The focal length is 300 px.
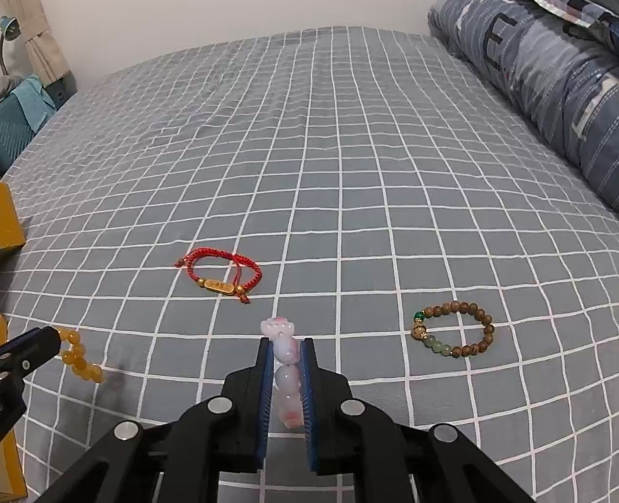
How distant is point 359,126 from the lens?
0.461m

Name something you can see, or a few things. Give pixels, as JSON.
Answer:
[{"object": "pink bead bracelet", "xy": [285, 362]}, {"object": "teal case", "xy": [8, 127]}, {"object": "brown wooden bead bracelet", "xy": [455, 335]}]

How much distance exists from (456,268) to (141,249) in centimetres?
32.1

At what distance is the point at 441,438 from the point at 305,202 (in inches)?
11.40

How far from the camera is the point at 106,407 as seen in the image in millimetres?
177

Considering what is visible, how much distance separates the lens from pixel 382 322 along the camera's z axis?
0.222 m

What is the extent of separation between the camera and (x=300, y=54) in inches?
28.22

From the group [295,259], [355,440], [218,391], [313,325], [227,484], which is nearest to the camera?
[355,440]

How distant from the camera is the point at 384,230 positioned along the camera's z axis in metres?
0.289

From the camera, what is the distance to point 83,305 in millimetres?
245

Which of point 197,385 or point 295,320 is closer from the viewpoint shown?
point 197,385

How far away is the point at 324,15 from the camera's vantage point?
2.550ft

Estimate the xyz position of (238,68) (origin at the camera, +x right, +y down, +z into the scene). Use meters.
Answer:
(-0.186, -0.514, 0.711)

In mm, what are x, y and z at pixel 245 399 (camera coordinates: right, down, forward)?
(-18, 41, 76)

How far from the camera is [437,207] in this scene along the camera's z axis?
1.017 feet

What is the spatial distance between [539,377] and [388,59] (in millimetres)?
779

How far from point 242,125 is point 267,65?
349 millimetres

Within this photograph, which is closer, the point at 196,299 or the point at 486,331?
the point at 486,331
